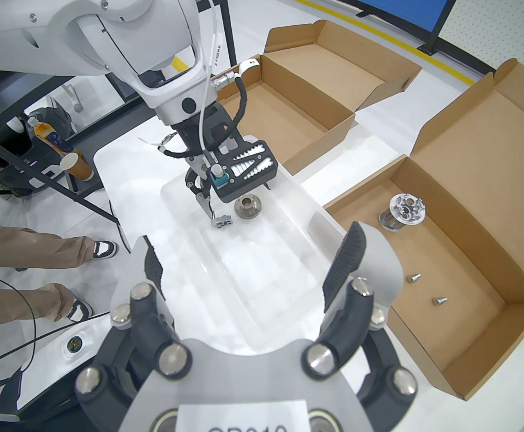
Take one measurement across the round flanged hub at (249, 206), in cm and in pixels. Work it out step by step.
True size: about 5.5 cm
Endpoints: (235, 211), (261, 202)
Size in the image = sqrt((261 - 235)^2 + (211 - 202)^2) = 28 px
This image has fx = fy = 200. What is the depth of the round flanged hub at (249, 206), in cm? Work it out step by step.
Depth = focal length * true size / size in the image = 200 * 5.5 / 28 = 39.3 cm
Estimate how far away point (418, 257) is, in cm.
33.4
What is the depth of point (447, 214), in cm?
33.0
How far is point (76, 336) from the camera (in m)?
0.572
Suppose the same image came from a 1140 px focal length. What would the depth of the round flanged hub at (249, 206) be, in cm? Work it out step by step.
Depth = focal length * true size / size in the image = 1140 * 5.5 / 28 = 223.9 cm
